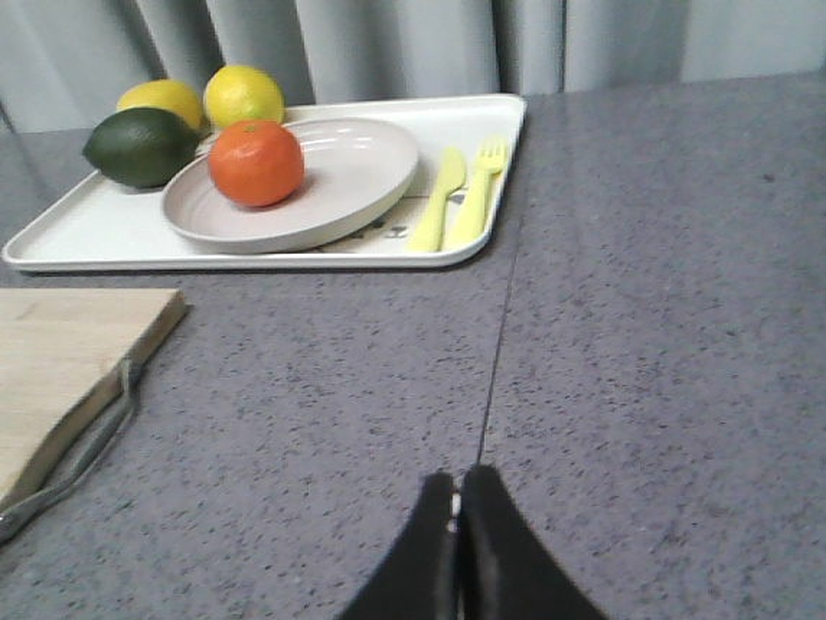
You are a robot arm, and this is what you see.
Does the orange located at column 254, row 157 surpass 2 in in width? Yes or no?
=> Yes.
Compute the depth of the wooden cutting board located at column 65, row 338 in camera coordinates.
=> Approx. 17.0 in.
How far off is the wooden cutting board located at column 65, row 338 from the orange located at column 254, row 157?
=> Approx. 7.2 in.
